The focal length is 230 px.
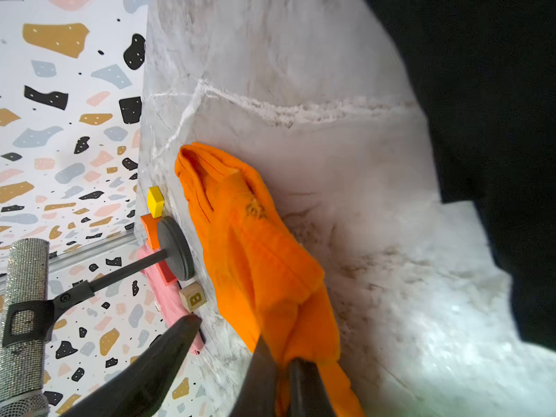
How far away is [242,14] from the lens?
15.0 cm

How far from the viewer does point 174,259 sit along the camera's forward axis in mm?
396

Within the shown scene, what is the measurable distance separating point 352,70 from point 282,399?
125 millimetres

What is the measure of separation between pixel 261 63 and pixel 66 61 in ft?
0.903

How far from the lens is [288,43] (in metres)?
0.131

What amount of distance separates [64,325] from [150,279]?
0.294 meters

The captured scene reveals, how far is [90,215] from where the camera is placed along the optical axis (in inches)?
23.13

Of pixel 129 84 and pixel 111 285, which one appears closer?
pixel 129 84

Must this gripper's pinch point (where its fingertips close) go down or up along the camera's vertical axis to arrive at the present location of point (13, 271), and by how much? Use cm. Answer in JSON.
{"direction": "down", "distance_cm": 2.8}

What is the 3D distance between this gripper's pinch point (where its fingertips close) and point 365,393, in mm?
128

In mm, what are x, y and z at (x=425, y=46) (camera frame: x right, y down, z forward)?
(46, -47, 71)

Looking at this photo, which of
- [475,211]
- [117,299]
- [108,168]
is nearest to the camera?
[475,211]

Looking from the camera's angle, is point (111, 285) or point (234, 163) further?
point (111, 285)

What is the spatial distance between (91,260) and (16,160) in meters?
0.468

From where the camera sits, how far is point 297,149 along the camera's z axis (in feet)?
0.495

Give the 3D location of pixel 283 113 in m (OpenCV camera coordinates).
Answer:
(0.004, -0.057, 0.150)

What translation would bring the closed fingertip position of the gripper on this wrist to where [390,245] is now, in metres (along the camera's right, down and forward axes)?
(0.057, -0.032, 0.028)

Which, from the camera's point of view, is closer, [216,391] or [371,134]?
[371,134]

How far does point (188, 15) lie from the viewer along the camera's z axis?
19.3 cm

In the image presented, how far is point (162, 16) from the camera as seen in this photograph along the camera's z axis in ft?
0.738

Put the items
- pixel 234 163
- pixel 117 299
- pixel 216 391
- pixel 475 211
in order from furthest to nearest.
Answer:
1. pixel 117 299
2. pixel 216 391
3. pixel 234 163
4. pixel 475 211

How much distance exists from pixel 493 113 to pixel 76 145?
509 millimetres

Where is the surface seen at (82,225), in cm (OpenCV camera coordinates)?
(-49.5, 3.9, 60.7)

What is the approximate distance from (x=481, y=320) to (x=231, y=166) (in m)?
0.175

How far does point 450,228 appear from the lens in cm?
10.0

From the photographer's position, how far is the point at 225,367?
44.3 centimetres

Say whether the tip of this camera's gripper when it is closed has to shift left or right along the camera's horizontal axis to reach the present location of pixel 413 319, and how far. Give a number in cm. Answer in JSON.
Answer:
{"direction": "right", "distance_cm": 7.1}
